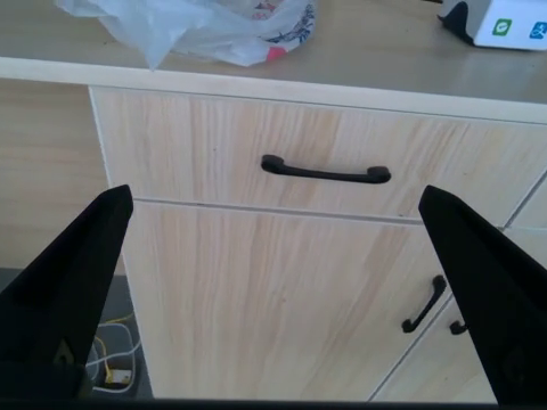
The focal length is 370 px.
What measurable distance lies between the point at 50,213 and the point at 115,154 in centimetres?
81.2

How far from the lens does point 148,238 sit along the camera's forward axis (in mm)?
437

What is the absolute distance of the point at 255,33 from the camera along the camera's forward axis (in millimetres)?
300

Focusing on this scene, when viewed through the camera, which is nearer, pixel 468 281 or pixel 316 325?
pixel 468 281

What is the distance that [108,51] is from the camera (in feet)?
1.041

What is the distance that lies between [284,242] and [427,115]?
0.202m

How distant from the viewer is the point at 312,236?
0.436 meters

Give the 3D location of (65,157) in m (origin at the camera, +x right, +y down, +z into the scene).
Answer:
(-0.510, -0.115, 0.887)

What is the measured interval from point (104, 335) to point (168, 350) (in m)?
0.556

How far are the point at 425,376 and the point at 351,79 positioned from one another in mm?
567

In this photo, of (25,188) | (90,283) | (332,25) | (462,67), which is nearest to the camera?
(90,283)

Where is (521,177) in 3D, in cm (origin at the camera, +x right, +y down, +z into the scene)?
(24.4, -2.7, 38.4)

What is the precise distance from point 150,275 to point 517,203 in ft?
1.424

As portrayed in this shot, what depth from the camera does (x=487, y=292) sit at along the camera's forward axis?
97 millimetres

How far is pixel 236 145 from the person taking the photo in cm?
35.4

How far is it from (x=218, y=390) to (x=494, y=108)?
2.170ft

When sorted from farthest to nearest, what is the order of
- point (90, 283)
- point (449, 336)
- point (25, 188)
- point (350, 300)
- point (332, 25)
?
point (25, 188) → point (449, 336) → point (350, 300) → point (332, 25) → point (90, 283)

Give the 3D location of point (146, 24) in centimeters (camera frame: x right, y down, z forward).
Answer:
(-8.5, -12.0, 24.5)

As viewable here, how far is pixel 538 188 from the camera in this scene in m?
0.393

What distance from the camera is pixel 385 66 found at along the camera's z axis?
35.3 centimetres

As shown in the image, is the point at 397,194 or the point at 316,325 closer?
the point at 397,194

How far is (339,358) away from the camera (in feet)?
2.056

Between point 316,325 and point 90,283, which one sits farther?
point 316,325
